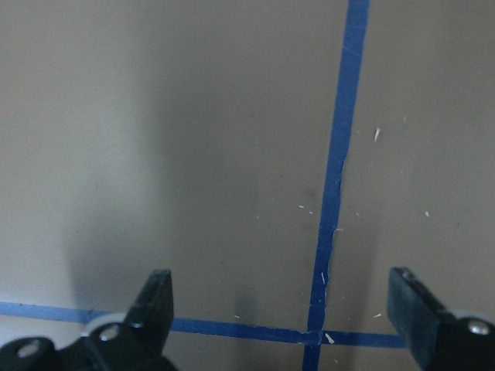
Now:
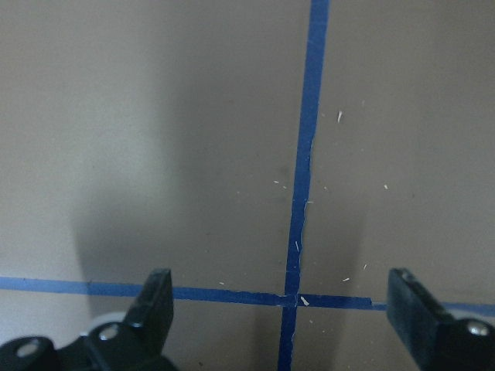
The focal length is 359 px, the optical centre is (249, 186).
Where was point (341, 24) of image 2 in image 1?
[382, 28]
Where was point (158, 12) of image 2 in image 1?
[172, 14]
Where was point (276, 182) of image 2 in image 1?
[301, 206]
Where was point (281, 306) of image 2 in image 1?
[302, 344]
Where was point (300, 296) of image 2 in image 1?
[325, 333]
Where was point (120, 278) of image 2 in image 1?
[124, 307]
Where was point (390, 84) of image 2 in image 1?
[437, 98]
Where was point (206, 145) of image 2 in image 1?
[223, 164]
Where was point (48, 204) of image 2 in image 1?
[46, 225]
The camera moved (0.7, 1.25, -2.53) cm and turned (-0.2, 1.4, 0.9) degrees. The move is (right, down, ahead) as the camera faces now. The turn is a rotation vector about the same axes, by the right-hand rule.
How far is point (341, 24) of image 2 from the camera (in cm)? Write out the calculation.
In image 1: (382, 28)
Lens distortion: small
Without the rotation = (382, 28) rotated by (0.2, -1.4, -0.9) degrees = (370, 26)
Disparity in x = 370 - 341 = 29 px
Pixels from centre = 370 - 249 = 121 px
Depth = (focal length · move right - pixels from centre · move ahead) / disparity = (359 · 0.7 - 121 · (-2.53)) / 29 = (251.3 - (-306.13)) / 29 = 557.43 / 29 = 19.2 cm
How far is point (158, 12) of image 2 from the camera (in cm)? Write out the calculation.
In image 1: (172, 14)
Lens distortion: small
Without the rotation = (172, 14) rotated by (0.2, -1.4, -0.9) degrees = (160, 13)
Disparity in x = 160 - 158 = 2 px, too small to triangulate
Estimated depth ≈ 19.6 cm
